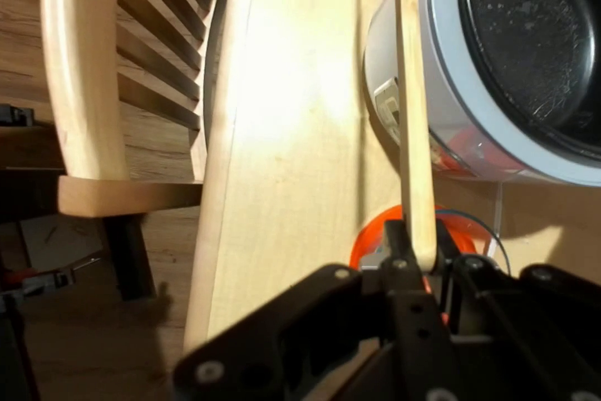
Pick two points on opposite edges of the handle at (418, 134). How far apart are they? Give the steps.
Physical size: about 1.1 cm
Endpoints: (401, 136), (429, 134)
Apparent size = sqrt((429 - 401)^2 + (136 - 134)^2) = 28 px
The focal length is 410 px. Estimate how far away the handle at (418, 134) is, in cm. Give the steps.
Distance = focal length * physical size / apparent size = 410 * 1.1 / 28 = 16.1 cm
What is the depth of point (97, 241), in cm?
100.1
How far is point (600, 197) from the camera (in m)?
0.553
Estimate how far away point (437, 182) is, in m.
0.501
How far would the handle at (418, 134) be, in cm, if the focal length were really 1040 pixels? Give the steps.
Distance = focal length * physical size / apparent size = 1040 * 1.1 / 28 = 40.9 cm
